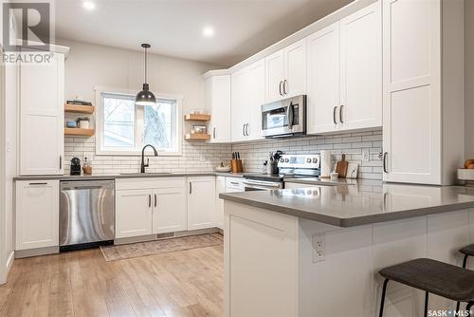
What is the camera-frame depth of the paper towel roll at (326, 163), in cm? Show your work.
Edges: (326, 149), (325, 177)
Physical span parallel to the image plane ~ 31.4 cm
Span in the image = sqrt((326 - 325)**2 + (177 - 149)**2) = 28 px
Focal length ~ 310 px
Depth = focal length * physical span / span in the image = 310 * 31.4 / 28 = 347.6 cm
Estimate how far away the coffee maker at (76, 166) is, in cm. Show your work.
Edges: (75, 156), (75, 175)
Physical span parallel to the image plane ~ 24.5 cm
Span in the image = 175 - 156 = 19 px
Depth = focal length * physical span / span in the image = 310 * 24.5 / 19 = 399.7 cm
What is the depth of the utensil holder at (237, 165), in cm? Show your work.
Edges: (237, 158), (237, 173)
Physical span parallel to the image plane ~ 23.6 cm
Span in the image = 173 - 158 = 15 px
Depth = focal length * physical span / span in the image = 310 * 23.6 / 15 = 487.7 cm
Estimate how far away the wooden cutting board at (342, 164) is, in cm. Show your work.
Edges: (343, 153), (340, 177)
Physical span parallel to the image plane ~ 27.0 cm
Span in the image = sqrt((343 - 340)**2 + (177 - 153)**2) = 24 px
Depth = focal length * physical span / span in the image = 310 * 27.0 / 24 = 348.8 cm
